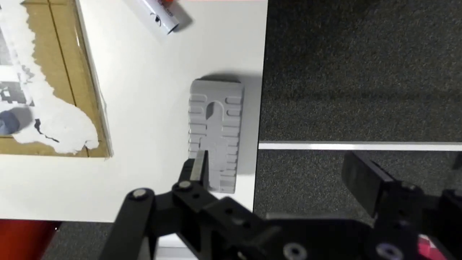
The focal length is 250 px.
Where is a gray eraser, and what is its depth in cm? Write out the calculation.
Location: (217, 137)
Edges: (188, 132), (239, 136)
Size in the image = √((239 − 188)² + (136 − 132)²) = 51 px
True size ≈ 5.2 cm
Depth = focal length × true size ÷ size in the image = 250 × 5.2 ÷ 51 = 25.5 cm
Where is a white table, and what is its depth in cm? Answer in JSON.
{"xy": [151, 108], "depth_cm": 29.8}
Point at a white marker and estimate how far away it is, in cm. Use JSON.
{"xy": [158, 16], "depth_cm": 23.6}
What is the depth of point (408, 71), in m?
1.003
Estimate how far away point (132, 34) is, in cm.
26.1
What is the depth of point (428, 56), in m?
0.976
